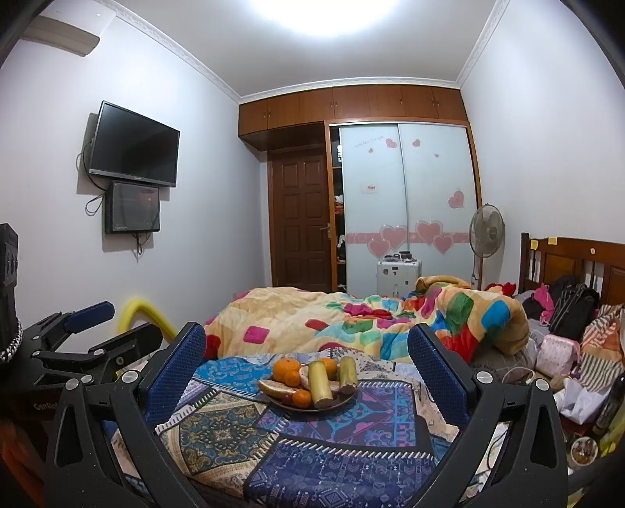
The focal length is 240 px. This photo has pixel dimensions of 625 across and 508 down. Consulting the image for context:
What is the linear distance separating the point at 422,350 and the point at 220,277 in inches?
89.85

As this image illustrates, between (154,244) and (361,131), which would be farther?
(361,131)

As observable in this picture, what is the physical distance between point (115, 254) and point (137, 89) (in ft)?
3.699

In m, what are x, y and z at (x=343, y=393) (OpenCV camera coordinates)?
(0.074, 0.261, 0.415)

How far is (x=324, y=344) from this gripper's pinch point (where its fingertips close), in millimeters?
645

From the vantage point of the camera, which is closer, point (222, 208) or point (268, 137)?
point (222, 208)

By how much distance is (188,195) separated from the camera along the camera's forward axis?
174.3cm

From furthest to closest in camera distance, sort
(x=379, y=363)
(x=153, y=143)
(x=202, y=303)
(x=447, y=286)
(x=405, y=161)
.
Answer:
(x=405, y=161)
(x=202, y=303)
(x=153, y=143)
(x=447, y=286)
(x=379, y=363)

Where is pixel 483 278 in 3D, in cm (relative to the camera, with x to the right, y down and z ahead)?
(167.0, 18.2, 181.0)

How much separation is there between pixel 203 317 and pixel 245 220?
1.277 metres

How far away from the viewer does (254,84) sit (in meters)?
2.114

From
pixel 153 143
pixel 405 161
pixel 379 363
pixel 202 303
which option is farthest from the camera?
pixel 405 161

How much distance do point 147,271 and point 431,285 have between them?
1.713 m

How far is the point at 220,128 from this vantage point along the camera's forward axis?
2.123 meters

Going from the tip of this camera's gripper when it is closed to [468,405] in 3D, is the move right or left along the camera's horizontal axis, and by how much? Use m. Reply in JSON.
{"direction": "right", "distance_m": 0.056}

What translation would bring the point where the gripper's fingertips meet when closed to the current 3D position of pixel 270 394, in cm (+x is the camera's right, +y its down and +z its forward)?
(-6.8, 22.6, 28.4)

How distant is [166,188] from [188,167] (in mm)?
322

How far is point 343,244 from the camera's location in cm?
239.1

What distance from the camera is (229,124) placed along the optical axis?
2.272 meters

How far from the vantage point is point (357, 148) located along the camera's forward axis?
7.277ft

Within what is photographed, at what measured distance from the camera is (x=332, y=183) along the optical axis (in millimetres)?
2291

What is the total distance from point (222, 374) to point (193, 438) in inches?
9.63

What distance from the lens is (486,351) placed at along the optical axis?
0.559m

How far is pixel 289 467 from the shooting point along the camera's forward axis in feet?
0.808

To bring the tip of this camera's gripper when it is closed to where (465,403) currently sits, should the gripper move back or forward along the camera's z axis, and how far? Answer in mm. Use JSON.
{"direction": "back", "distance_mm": 70}

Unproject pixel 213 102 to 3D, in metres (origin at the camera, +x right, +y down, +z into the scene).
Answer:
(-0.923, -1.575, 1.930)

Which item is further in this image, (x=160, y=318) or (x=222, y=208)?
(x=222, y=208)
